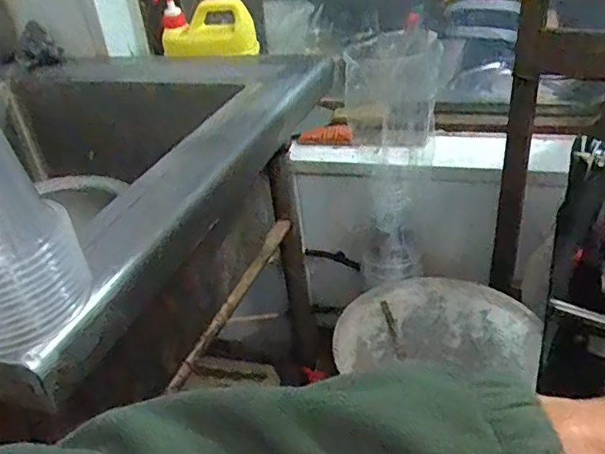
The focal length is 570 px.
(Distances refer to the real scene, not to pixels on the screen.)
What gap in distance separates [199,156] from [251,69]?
40.8cm

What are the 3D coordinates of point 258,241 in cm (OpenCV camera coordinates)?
(-6.4, 2.1, 83.6)

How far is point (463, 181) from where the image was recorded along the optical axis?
872 millimetres

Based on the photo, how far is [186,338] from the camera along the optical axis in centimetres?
63.2

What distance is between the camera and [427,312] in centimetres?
67.2

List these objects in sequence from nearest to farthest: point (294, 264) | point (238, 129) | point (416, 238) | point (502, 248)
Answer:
point (238, 129)
point (502, 248)
point (416, 238)
point (294, 264)

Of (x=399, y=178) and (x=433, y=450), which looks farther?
(x=399, y=178)

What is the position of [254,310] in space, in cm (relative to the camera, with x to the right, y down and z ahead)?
(-8.5, 14.8, 101.1)

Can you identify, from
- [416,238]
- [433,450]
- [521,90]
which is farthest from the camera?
[416,238]

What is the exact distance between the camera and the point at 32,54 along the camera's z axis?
107.3 cm

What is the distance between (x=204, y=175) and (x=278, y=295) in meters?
0.515

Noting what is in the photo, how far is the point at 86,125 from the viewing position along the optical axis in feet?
3.306

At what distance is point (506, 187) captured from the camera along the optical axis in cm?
75.5

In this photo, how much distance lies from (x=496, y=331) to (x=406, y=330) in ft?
0.336

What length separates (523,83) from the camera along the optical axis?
0.708 m

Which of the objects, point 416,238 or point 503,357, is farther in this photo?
point 416,238

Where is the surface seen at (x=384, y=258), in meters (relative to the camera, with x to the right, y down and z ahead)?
(0.130, 0.049, 0.896)

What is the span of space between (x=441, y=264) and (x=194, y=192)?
540 millimetres

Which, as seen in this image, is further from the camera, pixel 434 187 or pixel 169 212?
pixel 434 187

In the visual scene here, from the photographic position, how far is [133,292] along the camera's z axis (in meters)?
0.415

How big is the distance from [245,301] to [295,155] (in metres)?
0.274

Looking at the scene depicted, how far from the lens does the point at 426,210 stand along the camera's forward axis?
87.2 cm
